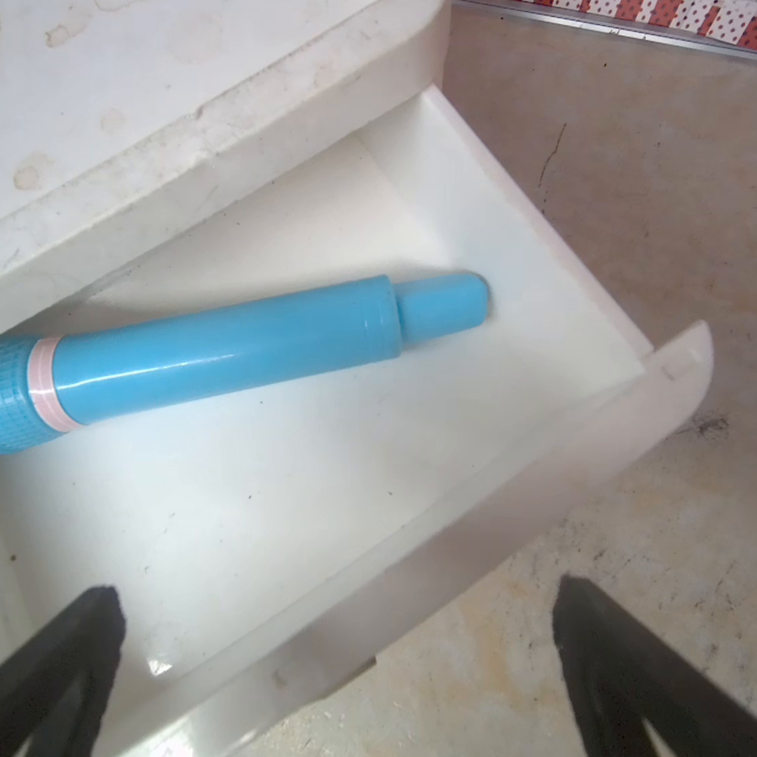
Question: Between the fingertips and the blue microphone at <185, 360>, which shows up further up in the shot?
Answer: the blue microphone at <185, 360>

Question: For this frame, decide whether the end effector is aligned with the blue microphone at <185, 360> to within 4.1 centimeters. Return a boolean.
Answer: false

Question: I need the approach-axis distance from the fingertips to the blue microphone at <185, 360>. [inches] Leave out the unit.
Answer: 3.6

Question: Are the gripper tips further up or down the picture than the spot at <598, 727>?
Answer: up

